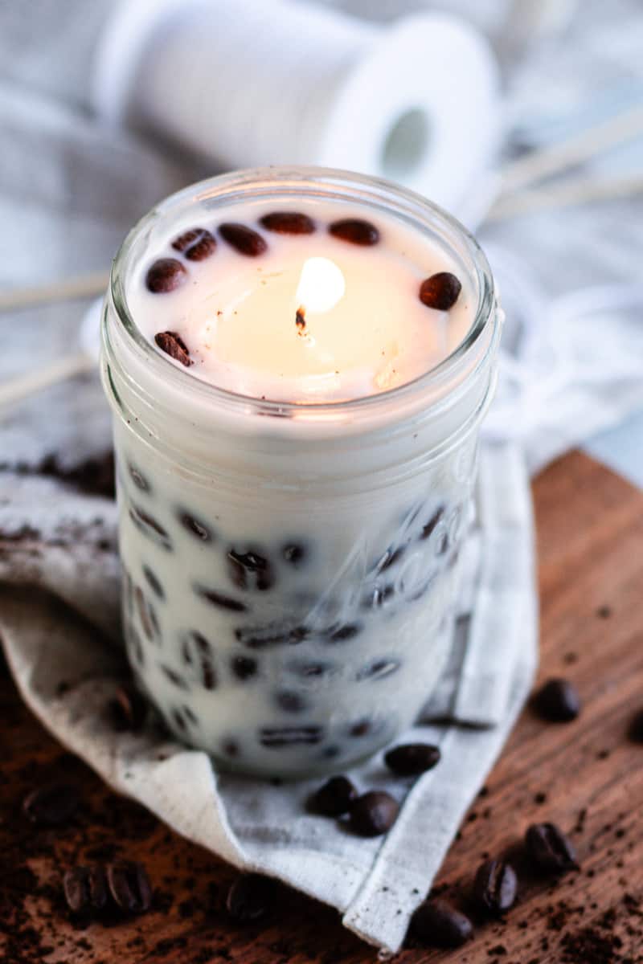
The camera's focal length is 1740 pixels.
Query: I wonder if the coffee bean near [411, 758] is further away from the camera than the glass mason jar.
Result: Yes.
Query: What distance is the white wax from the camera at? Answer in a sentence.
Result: The distance between the camera and the white wax comes out to 31.1 cm.
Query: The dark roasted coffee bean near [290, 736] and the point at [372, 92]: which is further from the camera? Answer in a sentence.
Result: Checking the dark roasted coffee bean near [290, 736] against the point at [372, 92], the farther from the camera turns out to be the point at [372, 92].
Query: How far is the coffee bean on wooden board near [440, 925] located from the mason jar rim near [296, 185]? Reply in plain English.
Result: Straight-line distance, the coffee bean on wooden board near [440, 925] to the mason jar rim near [296, 185]: 14.2 cm.
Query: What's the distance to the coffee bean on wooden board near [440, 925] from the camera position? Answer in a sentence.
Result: Relative to the camera, the coffee bean on wooden board near [440, 925] sits at a depth of 32.5 cm.
